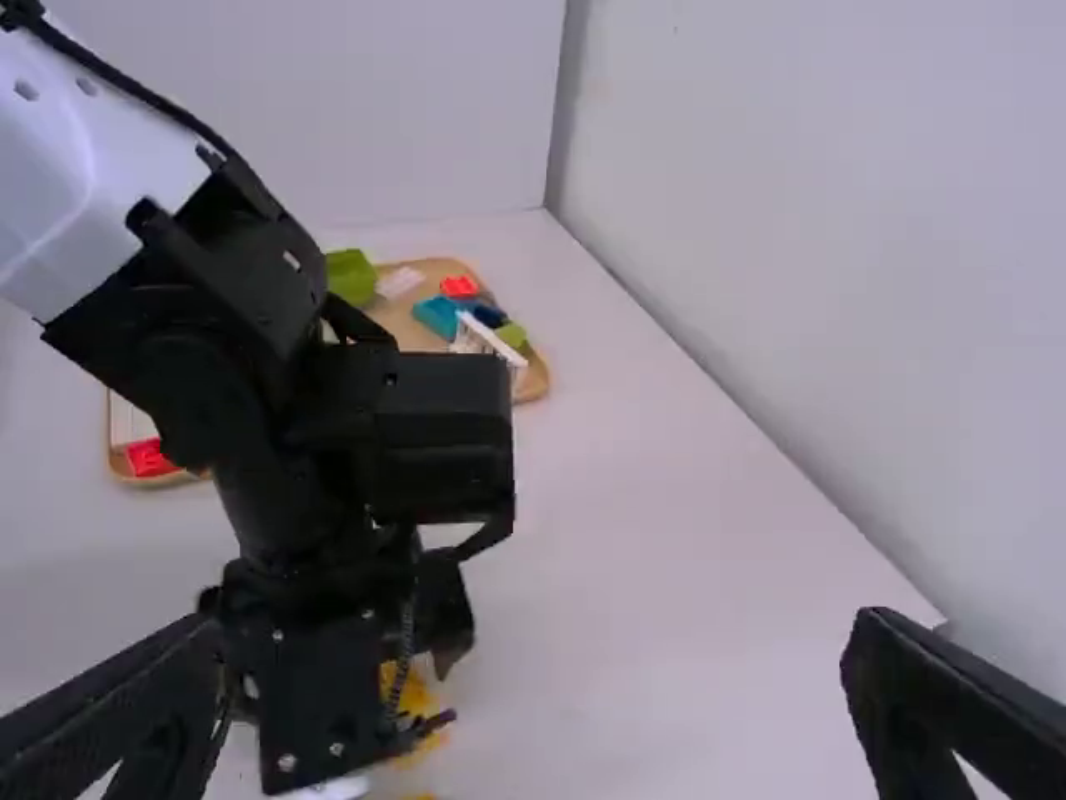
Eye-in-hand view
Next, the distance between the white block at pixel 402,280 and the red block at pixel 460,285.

Best guess: 7.2 centimeters.

